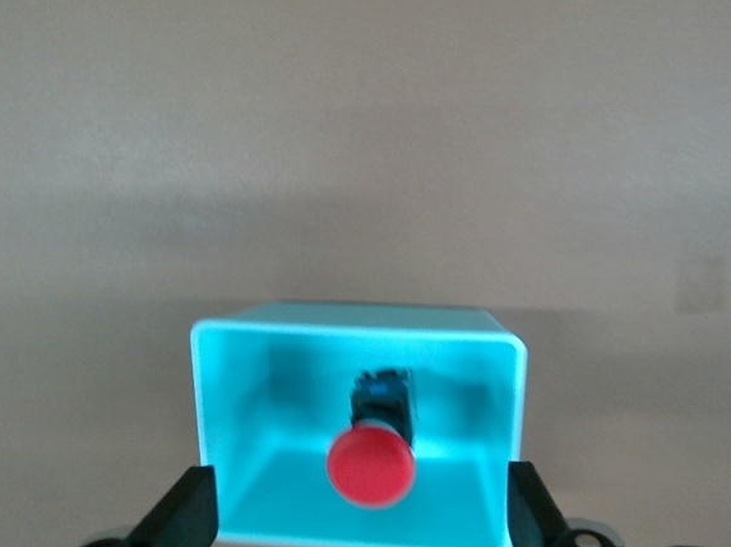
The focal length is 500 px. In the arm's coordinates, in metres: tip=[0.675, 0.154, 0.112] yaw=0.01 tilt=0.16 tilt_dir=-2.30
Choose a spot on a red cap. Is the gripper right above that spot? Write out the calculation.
Red cap: at (368, 467)
Spot straight below the gripper: (401, 351)
Error right in the picture: about -0.008 m
Error up in the picture: about -0.027 m
Picture right, in the arm's axes = (cos(yaw), sin(yaw)) = (cos(0.01), sin(0.01)) = (1.000, 0.010)
Picture up, in the arm's axes = (-sin(yaw), cos(yaw)) = (-0.010, 1.000)
Move = error right * picture right + error up * picture up = -0.008 * (1.000, 0.010) + (-0.027) * (-0.010, 1.000) = (-0.008, -0.027) m
Goal = tip + move = (0.675, 0.154) + (-0.008, -0.027) = (0.667, 0.127) m
Length of the move = sqrt((-0.008)^2 + (-0.027)^2) = 0.028 m
Lined up (within 0.02 m)? 0.028 >= 0.02, so no
